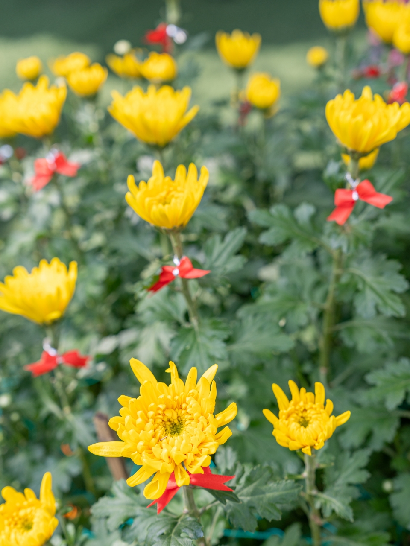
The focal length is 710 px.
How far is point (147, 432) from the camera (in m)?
0.399
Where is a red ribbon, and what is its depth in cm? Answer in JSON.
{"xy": [194, 480], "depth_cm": 42.4}
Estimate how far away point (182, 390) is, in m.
0.422
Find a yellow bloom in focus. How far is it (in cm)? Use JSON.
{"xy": [168, 428], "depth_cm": 41.2}
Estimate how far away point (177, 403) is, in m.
0.419
